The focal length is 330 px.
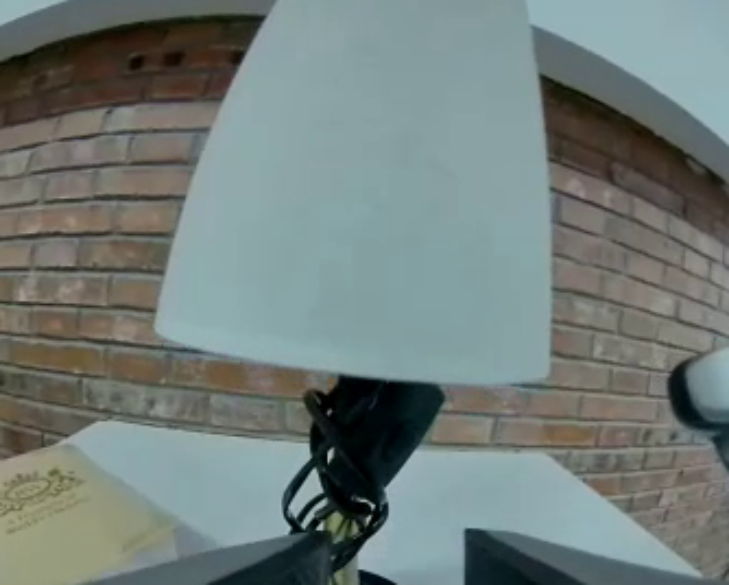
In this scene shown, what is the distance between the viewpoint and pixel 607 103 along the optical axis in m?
0.505

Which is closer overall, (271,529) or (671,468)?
(271,529)

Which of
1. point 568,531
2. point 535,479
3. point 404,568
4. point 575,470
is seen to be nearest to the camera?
point 404,568

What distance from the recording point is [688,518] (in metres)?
0.524

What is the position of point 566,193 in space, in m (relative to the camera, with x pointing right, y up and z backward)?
(0.355, 0.197, -0.539)

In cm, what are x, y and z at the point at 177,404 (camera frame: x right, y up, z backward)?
(-30.8, -16.7, -48.7)

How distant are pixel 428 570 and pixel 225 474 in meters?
0.289

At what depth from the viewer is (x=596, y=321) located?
53.2cm

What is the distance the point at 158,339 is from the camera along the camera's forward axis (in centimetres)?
49.2

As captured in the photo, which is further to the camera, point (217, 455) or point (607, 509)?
point (217, 455)

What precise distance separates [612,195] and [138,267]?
2.772 feet

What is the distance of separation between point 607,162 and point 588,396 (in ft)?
1.533

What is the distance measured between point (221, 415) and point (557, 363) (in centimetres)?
58.8

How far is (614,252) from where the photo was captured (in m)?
0.541

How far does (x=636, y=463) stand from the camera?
521 millimetres

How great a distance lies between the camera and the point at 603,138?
55.0 centimetres

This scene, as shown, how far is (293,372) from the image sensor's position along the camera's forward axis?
499 millimetres

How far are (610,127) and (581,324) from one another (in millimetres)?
413

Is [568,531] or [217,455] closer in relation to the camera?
[568,531]

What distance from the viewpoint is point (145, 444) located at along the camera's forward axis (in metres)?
0.424

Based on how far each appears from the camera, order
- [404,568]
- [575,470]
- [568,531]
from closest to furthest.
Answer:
[404,568] < [568,531] < [575,470]

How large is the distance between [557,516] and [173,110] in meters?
0.834

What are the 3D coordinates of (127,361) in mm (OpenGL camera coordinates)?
(-392, -93, -487)
